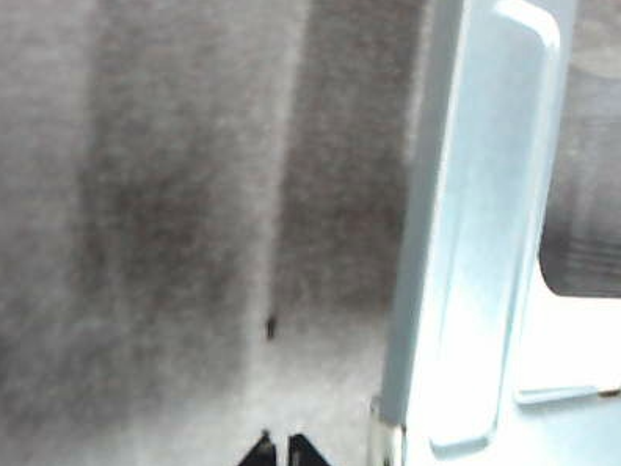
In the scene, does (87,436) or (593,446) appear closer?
(87,436)

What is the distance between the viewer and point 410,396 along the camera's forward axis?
4.34 inches

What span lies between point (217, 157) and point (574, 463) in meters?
0.093

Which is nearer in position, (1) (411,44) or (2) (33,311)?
(2) (33,311)

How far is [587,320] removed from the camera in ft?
0.473

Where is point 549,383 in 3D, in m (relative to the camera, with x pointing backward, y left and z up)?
(-0.137, -0.046, -0.029)

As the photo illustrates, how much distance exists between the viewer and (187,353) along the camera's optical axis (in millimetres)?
132

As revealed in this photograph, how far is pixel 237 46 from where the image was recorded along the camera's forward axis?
13.3cm

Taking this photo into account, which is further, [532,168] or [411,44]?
[411,44]

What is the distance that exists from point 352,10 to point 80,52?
59 mm

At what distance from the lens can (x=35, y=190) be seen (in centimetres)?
11.1

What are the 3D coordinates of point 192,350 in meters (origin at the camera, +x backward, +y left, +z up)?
(-0.132, 0.022, -0.022)

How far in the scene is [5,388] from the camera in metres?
0.111

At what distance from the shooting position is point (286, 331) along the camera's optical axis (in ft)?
0.483

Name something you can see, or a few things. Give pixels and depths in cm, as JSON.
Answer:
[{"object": "door", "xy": [475, 222], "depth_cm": 11.6}]

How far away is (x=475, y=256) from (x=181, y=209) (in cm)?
5.2

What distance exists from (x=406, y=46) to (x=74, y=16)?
0.245 ft

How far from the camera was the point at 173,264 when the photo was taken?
12.8 cm
